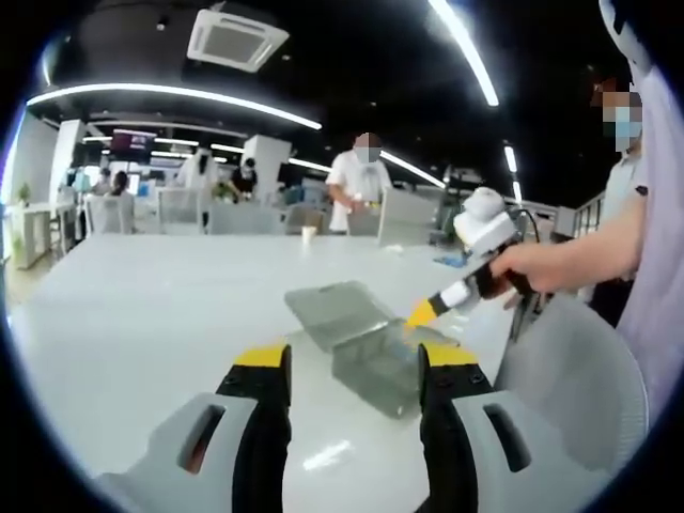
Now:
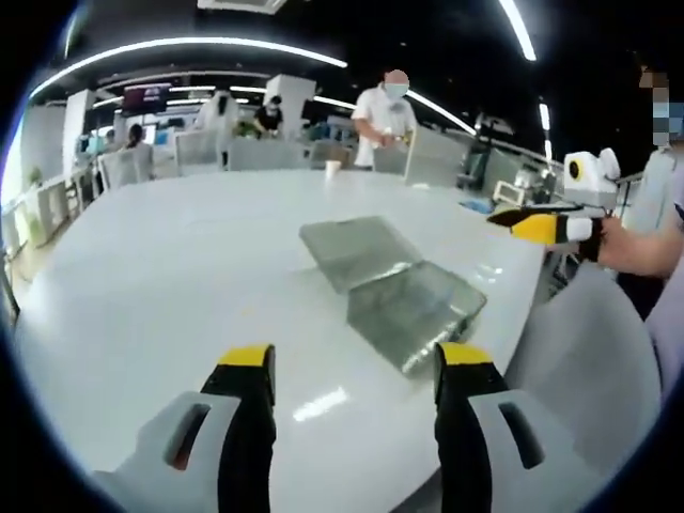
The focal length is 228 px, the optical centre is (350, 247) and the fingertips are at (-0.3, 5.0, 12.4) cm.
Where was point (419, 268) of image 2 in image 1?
[396, 325]
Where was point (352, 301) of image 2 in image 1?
[336, 358]
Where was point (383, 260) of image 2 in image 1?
[362, 319]
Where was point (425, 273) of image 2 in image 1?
[402, 328]
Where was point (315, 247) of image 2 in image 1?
[299, 311]
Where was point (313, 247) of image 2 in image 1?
[297, 311]
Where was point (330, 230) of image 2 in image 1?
[312, 296]
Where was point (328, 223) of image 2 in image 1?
[310, 290]
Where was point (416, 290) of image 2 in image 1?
[395, 345]
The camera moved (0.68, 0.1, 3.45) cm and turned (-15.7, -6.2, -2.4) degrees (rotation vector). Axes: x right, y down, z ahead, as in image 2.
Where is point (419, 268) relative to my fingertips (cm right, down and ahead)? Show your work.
Match in image 1: (396, 325)
Lens distortion: small
Corrected for the turn = (396, 325) rotated by (15.7, 6.2, 2.4) degrees = (417, 263)
Parallax in y = 263 - 268 = -5 px, too small to triangulate
Depth by eye: about 33.0 cm
Right of the camera: about 10.3 cm
Down from the camera: about 3.2 cm
Offset = (right, down, depth) - fingertips = (10.3, 3.2, 33.0) - (-0.3, 5.0, 12.4) = (10.6, -1.8, 20.6) cm
Between the fingers? no
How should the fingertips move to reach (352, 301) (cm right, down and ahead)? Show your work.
Match in image 1: (336, 358)
Lens distortion: too large to triangulate
Depth by eye: about 25.2 cm
Right of the camera = (x - centre x) * depth / focal length = (352 - 350) * 25.2 / 228 = 0.2 cm
Down from the camera = (y - centre y) * depth / focal length = (301 - 247) * 25.2 / 228 = 6.0 cm
Offset = (right, down, depth) - fingertips = (0.2, 6.0, 25.2) - (-0.3, 5.0, 12.4) = (0.5, 1.0, 12.8) cm
Between the fingers? no
